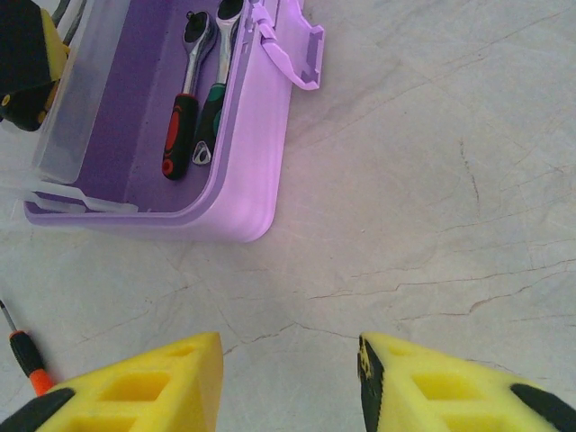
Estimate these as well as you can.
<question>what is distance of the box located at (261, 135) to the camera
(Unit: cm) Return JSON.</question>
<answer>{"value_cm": 19.6}</answer>
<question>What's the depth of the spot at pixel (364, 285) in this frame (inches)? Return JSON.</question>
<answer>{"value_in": 7.5}</answer>
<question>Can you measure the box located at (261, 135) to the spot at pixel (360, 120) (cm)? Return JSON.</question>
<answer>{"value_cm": 6.7}</answer>
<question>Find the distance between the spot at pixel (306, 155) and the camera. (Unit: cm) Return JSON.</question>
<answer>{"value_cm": 22.9}</answer>
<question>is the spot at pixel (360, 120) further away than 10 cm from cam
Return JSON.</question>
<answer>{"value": true}</answer>
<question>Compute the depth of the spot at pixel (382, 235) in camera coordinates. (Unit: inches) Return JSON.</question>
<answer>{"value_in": 7.6}</answer>
